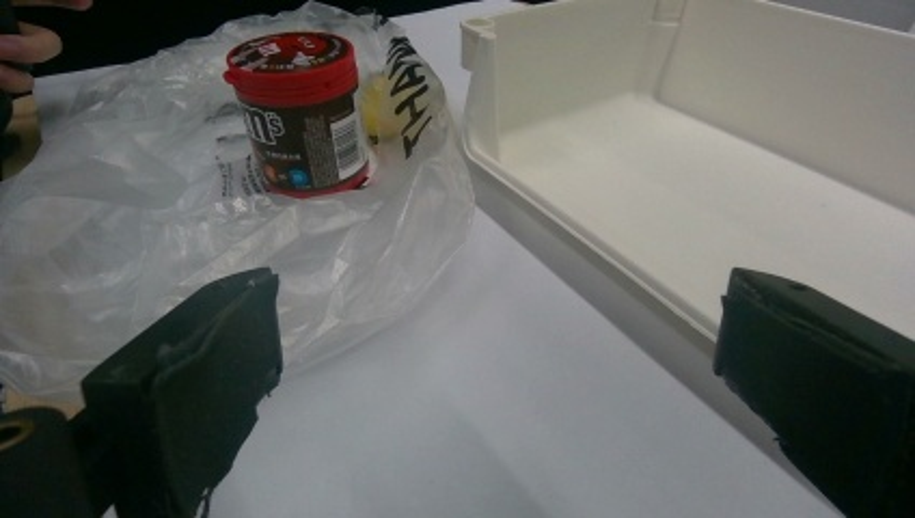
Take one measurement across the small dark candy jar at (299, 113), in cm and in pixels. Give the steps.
Physical size ≈ 5.7 cm
Edges: (246, 122), (357, 104)
Apparent size = √((357 − 246)² + (122 − 104)²) = 112 px
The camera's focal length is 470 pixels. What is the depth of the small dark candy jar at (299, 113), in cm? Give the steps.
Depth = focal length × physical size / apparent size = 470 × 5.7 / 112 = 23.9 cm
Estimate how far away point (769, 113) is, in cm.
30.8
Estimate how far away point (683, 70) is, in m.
0.347
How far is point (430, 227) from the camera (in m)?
0.192
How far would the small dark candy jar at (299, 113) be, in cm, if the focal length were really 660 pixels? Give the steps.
Depth = focal length × physical size / apparent size = 660 × 5.7 / 112 = 33.6 cm
